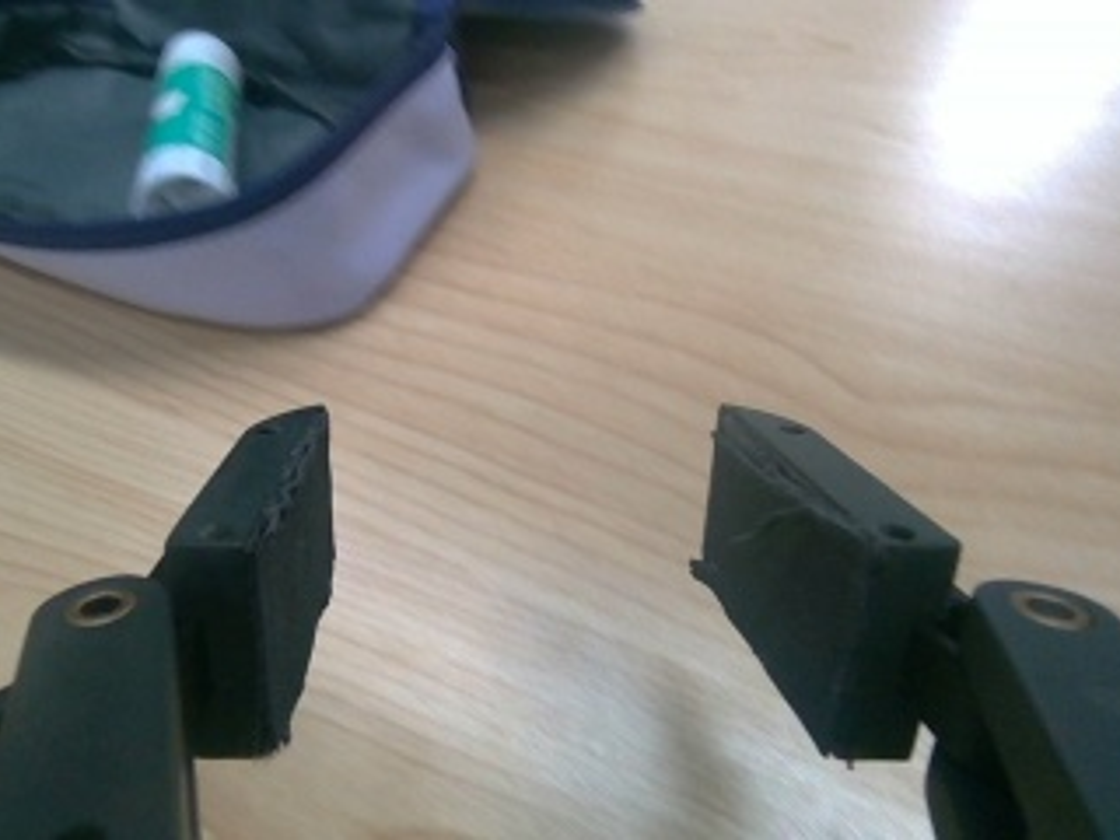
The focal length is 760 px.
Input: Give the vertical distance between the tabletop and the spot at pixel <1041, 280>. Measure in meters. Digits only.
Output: 0.000
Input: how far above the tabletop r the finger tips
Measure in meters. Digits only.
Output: 0.038
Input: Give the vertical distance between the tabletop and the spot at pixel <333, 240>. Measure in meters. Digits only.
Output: 0.024
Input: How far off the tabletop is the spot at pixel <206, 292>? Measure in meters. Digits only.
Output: 0.017
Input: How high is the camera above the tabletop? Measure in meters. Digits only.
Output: 0.129
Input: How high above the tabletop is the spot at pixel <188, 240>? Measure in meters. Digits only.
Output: 0.035
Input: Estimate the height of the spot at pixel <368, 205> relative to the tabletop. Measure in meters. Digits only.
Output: 0.025
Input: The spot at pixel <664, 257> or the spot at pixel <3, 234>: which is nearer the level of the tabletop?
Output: spot at pixel <664, 257>
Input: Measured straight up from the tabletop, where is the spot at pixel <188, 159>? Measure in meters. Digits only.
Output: 0.027
